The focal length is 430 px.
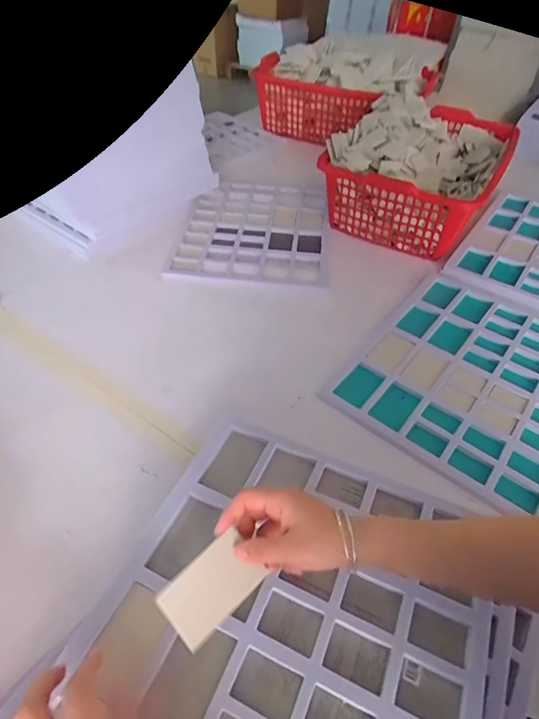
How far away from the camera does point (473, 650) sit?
38.7cm

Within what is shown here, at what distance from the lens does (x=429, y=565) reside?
0.360 metres

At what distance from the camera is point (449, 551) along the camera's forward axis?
1.166 ft

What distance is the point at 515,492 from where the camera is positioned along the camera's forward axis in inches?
22.12

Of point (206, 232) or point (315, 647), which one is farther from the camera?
point (206, 232)

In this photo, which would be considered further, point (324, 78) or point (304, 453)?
point (324, 78)

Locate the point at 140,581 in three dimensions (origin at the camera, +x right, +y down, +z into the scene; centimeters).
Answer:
(-13.0, 22.4, 42.8)

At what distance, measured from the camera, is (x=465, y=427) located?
24.79 inches

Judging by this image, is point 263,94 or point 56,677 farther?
point 263,94

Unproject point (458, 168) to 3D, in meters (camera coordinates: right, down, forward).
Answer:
(0.449, -0.452, 1.008)

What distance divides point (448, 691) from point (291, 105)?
135.7 cm

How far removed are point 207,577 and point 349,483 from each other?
8.12 inches

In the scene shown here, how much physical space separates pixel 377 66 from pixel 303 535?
132.7 centimetres

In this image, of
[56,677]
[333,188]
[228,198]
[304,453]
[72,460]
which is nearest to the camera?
[56,677]

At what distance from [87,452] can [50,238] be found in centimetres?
54.7

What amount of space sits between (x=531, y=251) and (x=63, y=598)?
1040 millimetres

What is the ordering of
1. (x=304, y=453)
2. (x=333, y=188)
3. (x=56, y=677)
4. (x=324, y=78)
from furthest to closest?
(x=324, y=78) → (x=333, y=188) → (x=304, y=453) → (x=56, y=677)

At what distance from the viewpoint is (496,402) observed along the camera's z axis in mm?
659

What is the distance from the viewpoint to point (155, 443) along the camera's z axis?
625mm

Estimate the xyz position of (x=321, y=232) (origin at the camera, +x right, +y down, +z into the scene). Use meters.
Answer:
(0.119, -0.291, 0.978)

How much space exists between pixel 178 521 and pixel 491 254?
2.688 feet

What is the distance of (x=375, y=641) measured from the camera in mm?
398

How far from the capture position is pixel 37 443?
629mm
